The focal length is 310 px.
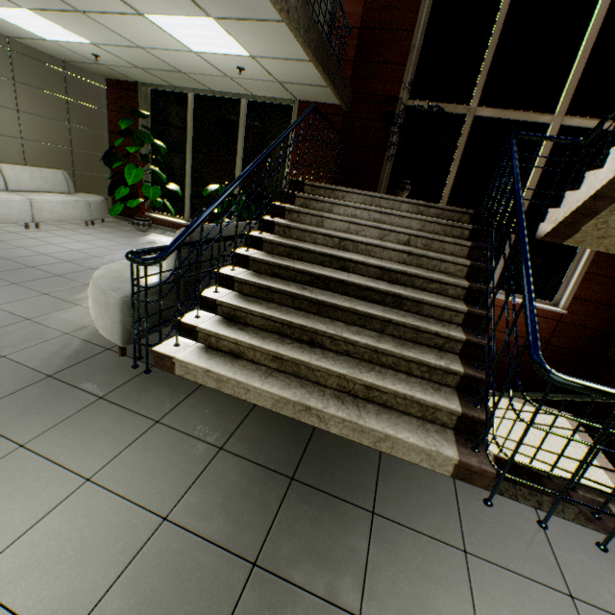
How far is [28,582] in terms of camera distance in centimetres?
124

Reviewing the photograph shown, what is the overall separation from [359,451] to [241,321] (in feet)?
5.09

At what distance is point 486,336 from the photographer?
2494 mm

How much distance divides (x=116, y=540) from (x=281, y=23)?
471 centimetres

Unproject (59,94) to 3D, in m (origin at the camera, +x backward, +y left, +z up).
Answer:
(-6.63, 5.35, 4.59)

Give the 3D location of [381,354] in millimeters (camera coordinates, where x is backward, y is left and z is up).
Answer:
(-2619, -634, -397)

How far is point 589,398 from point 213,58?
6339 mm

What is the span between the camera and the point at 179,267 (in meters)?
2.47

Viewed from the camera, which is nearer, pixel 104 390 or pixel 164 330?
pixel 104 390

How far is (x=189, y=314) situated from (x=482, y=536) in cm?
273

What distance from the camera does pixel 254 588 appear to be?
1.34m

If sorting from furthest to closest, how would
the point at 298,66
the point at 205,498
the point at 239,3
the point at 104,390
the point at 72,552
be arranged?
the point at 298,66 → the point at 239,3 → the point at 104,390 → the point at 205,498 → the point at 72,552

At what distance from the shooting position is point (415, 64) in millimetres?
5656

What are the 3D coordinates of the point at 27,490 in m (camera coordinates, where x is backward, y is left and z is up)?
(-1.56, 1.42, -0.93)

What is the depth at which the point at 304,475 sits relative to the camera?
192 centimetres

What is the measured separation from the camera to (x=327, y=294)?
3.11 m

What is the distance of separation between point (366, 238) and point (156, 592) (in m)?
3.35

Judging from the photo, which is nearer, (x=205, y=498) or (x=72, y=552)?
(x=72, y=552)

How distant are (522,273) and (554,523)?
1581 mm

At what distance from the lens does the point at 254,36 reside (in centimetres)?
383

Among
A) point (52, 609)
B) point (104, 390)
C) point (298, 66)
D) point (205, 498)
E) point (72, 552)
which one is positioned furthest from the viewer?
point (298, 66)

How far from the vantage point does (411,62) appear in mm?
5543

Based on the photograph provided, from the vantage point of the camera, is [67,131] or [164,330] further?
[67,131]
